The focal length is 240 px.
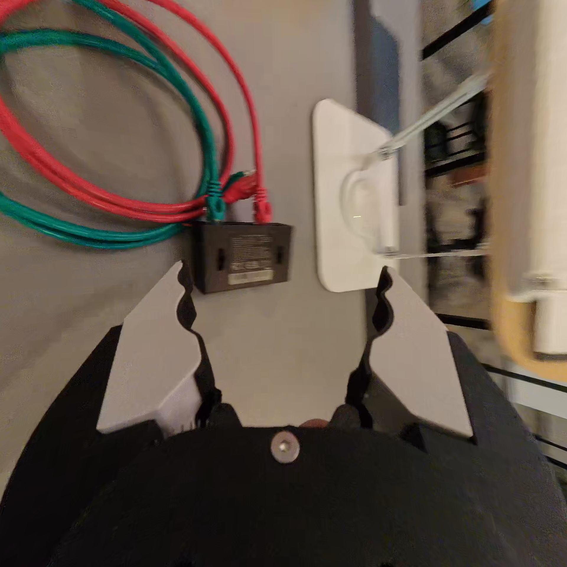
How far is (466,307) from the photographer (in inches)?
101.37

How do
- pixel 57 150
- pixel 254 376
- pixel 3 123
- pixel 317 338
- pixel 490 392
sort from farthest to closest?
pixel 317 338 > pixel 254 376 > pixel 57 150 > pixel 3 123 > pixel 490 392

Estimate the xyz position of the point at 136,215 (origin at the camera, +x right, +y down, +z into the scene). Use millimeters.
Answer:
(-98, -46, 159)

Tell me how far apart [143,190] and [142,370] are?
0.156 meters

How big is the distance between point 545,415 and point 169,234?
5712 mm

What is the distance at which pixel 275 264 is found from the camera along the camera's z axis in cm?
21.3

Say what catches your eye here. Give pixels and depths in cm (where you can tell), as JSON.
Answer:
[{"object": "red cord", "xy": [262, 208]}, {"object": "black switch", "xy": [242, 256], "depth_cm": 19.1}, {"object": "green cord", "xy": [216, 208]}]

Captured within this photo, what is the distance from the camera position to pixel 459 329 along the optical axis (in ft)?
8.090

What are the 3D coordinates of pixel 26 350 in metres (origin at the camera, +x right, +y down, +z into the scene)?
(-0.155, 0.040, 0.144)

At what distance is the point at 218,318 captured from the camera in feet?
0.697

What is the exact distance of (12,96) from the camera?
137 mm

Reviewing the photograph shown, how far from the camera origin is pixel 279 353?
25.2 centimetres

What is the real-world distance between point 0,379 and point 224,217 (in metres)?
0.176

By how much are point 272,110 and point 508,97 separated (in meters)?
0.190

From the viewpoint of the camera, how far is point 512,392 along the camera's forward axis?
11.586ft

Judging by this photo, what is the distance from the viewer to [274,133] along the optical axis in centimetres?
24.2

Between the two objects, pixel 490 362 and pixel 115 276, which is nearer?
pixel 115 276

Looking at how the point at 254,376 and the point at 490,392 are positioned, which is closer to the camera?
the point at 490,392
